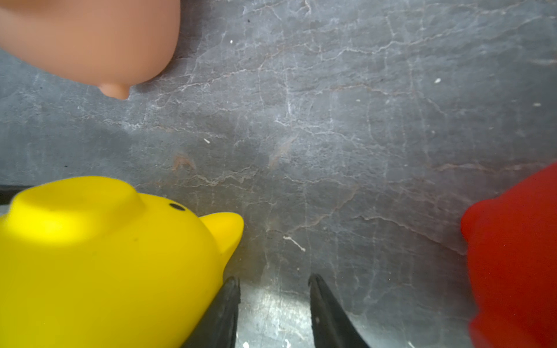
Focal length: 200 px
Query: in the picture how much farther away the spot at pixel (228, 23) is than the spot at pixel (435, 10)
Give it in millimeters.
Result: 28
Query: I want to know how far the spot at pixel (281, 120) is from the camera. Give it in millimeters.
Result: 133
Query: Depth reading at the spot at pixel (419, 309)? Give it in millimeters.
Result: 109
Query: The spot at pixel (147, 180) is how far from the camera? Give it in millimeters.
Result: 151
Query: Work out how far the spot at pixel (372, 277) is from the camera's viewpoint. Give it in millimeters.
Result: 115
Query: what is distance between the spot at pixel (228, 23) and the spot at pixel (419, 309)
Give it in millimeters.
Result: 213
Query: Camera-to-spot at pixel (455, 114) range? Give it in millimeters.
Result: 113
